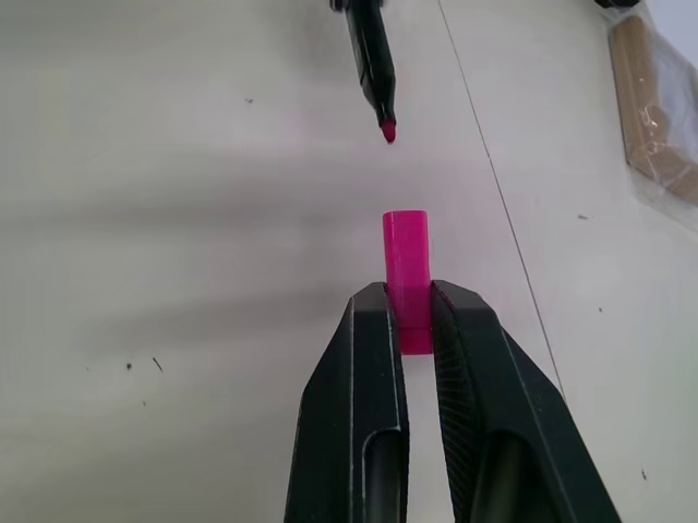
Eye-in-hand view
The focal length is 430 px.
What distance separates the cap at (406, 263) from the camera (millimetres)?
98 mm
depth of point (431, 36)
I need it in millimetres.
321 mm
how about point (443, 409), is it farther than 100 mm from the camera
No
